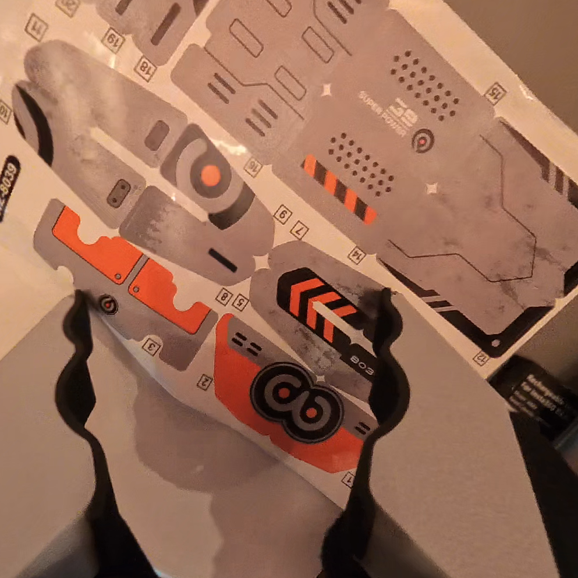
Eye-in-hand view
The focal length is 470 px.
Q: Which is closest to the camera between the spot at (x=565, y=308) and the spot at (x=93, y=131)? Use a full sentence.
A: Checking the spot at (x=565, y=308) against the spot at (x=93, y=131), the one with less depth is the spot at (x=93, y=131).
Q: When you look at this photo, can you tell me which of the two, the spot at (x=24, y=373) or the spot at (x=285, y=331), is positioned farther away from the camera that took it? Use a full sentence.
A: Of the spot at (x=24, y=373) and the spot at (x=285, y=331), the more remote from the camera is the spot at (x=285, y=331).
Q: Compute the depth of the spot at (x=386, y=322) in camera coordinates. Use a full sentence.
A: The depth of the spot at (x=386, y=322) is 13 cm.
Q: What is the Euclidean distance between the spot at (x=93, y=131) and the spot at (x=386, y=228)? Use a full sentence.
A: The estimated distance from the spot at (x=386, y=228) to the spot at (x=93, y=131) is 9 cm.
